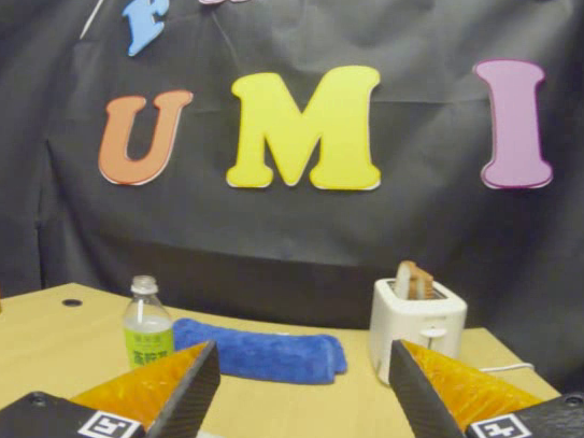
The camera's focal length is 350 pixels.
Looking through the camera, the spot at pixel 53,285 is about 35.1 in away.
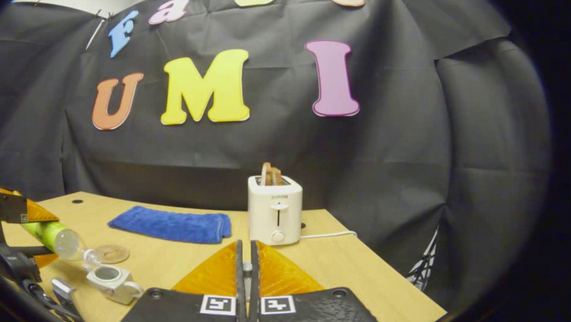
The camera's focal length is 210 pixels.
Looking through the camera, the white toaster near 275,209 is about 16.4 in away.
